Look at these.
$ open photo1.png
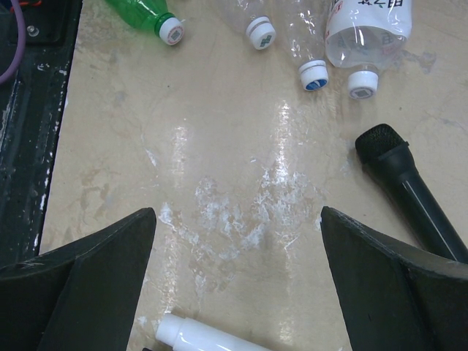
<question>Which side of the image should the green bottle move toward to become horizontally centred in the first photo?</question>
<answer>right</answer>
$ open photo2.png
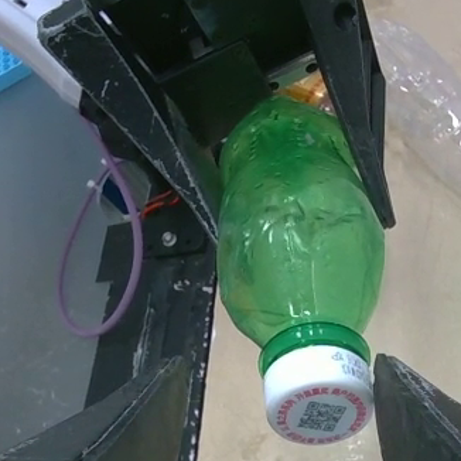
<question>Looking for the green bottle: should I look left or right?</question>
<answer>right</answer>
